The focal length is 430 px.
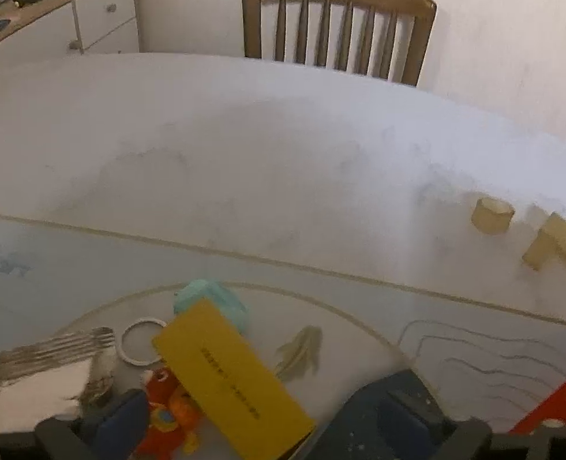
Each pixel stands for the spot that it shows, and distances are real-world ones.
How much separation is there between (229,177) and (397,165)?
0.443ft

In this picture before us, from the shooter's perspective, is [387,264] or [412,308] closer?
[412,308]

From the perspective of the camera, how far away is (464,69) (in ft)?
3.456

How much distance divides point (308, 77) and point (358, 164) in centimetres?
16.4

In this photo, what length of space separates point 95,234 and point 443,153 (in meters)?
0.292

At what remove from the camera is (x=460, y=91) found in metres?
1.099

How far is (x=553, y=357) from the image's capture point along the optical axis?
0.713 feet

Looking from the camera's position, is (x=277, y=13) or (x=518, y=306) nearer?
(x=518, y=306)

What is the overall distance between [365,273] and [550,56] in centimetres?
111.1

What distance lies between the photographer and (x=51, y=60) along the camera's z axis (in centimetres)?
51.0

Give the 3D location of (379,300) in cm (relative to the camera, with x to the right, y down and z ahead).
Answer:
(5.6, 4.0, 24.2)

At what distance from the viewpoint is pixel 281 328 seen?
0.225m

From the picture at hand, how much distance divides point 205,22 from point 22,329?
108.7 centimetres

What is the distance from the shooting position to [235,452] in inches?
6.79

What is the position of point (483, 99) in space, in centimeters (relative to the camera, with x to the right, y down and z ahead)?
(56.8, -39.0, 109.9)

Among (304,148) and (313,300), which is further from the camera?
(304,148)

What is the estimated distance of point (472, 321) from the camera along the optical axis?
0.234 metres

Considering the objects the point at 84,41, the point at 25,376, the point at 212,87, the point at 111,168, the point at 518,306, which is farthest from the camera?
the point at 84,41

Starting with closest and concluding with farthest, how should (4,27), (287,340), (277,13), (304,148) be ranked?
(287,340) < (304,148) < (4,27) < (277,13)

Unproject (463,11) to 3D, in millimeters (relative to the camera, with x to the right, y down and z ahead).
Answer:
(462, -583, 943)

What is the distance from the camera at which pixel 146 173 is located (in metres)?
0.316

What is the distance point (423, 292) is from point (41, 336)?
22.5cm

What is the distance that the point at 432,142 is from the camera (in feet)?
1.223
